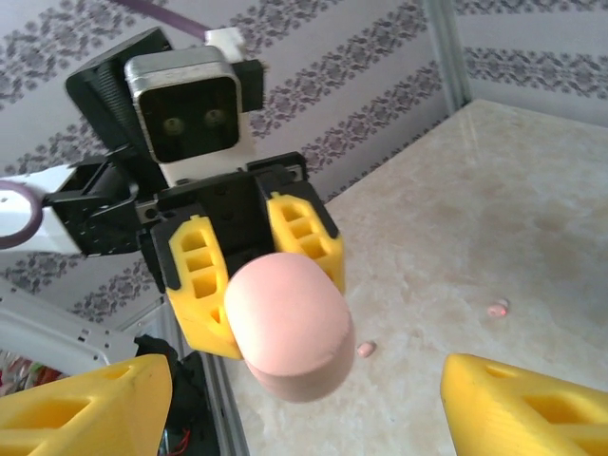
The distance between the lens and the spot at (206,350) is 14.8 centimetres.
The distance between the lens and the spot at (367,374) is 47.3 centimetres.
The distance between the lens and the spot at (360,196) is 74.6 centimetres.
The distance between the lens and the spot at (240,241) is 21.4 centimetres.
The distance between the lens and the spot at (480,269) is 50.4 centimetres.
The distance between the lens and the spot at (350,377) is 48.1 centimetres.
